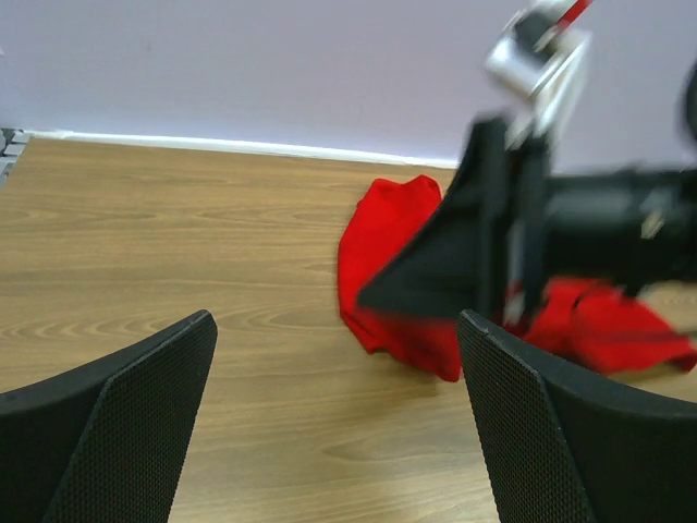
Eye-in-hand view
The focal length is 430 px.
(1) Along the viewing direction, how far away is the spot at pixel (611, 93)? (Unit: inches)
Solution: ~28.3 inches
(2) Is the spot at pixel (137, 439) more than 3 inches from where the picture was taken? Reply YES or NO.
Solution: YES
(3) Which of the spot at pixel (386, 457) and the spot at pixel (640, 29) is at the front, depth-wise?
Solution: the spot at pixel (386, 457)
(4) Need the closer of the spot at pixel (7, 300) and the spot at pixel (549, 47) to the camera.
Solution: the spot at pixel (549, 47)
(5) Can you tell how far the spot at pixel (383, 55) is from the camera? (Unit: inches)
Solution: ~24.0 inches
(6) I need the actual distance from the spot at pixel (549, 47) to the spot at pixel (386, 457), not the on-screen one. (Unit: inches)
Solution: ~13.5 inches
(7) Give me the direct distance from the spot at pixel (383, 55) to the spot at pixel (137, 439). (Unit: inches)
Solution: ~24.6 inches
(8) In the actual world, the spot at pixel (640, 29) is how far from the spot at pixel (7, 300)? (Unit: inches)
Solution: ~35.6 inches
